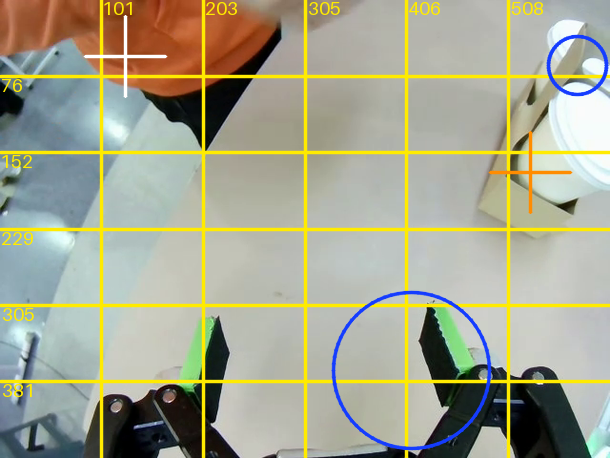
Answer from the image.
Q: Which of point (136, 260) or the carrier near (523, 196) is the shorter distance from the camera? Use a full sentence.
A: Looking at point (136, 260) and the carrier near (523, 196), the camera sits closer to the carrier near (523, 196).
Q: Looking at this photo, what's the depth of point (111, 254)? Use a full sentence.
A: The image puts point (111, 254) at a depth of 58.9 inches.
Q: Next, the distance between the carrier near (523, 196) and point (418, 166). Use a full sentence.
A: The straight-line distance between the carrier near (523, 196) and point (418, 166) is 5.3 inches.
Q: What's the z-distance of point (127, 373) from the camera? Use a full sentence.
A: Measured from the camera, point (127, 373) is 15.1 inches away.
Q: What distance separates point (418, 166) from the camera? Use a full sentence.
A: The depth of point (418, 166) is 15.0 inches.
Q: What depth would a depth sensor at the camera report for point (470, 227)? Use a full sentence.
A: By my estimate, point (470, 227) is 13.9 inches from the camera.
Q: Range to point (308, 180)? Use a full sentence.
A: Along the camera's viewing axis, point (308, 180) is 15.9 inches out.
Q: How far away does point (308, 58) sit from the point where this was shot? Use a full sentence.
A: By my estimate, point (308, 58) is 17.7 inches from the camera.
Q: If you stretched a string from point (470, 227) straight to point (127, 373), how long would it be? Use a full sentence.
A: Point (127, 373) lies at a distance from point (470, 227) of about 18.0 inches.
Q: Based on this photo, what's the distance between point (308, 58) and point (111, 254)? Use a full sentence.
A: The real-world distance between point (308, 58) and point (111, 254) is approximately 57.0 inches.
